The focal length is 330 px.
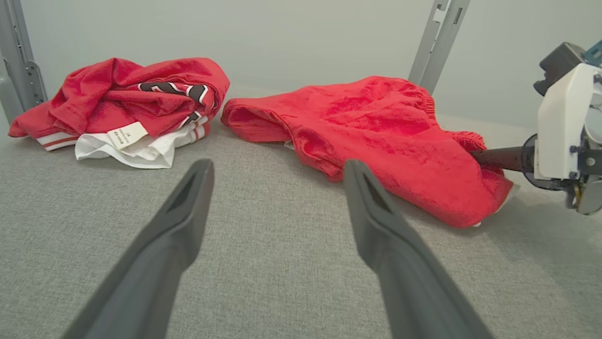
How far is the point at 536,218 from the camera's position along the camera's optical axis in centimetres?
34.1

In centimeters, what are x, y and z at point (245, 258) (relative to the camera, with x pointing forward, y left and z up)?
(24.7, 4.3, -6.7)

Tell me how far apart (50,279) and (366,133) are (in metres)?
0.288

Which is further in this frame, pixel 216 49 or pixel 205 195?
pixel 216 49

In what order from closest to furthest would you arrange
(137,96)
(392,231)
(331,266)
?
(392,231), (331,266), (137,96)

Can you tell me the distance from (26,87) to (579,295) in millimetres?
1096

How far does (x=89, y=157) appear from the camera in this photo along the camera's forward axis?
0.293 m

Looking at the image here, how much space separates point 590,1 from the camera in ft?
2.385

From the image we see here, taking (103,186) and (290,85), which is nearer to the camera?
(103,186)

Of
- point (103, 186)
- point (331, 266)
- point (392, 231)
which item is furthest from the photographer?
point (103, 186)

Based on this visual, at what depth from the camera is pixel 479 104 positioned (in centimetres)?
86.6

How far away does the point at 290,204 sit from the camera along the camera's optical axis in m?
0.297

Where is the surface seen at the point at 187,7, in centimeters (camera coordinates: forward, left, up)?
(71.3, 26.3, 37.8)

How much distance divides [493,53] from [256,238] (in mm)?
794

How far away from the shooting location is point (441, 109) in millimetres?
871

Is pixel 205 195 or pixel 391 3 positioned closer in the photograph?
pixel 205 195

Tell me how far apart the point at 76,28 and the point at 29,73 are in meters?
0.189

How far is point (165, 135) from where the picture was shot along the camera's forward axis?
12.28 inches

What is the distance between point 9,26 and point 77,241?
788mm

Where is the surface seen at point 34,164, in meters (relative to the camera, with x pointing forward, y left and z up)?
(0.291, 0.261, 0.004)

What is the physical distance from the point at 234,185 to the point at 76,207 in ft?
0.444

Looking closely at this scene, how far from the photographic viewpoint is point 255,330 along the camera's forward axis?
21.2cm

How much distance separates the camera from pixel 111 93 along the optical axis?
0.323 m
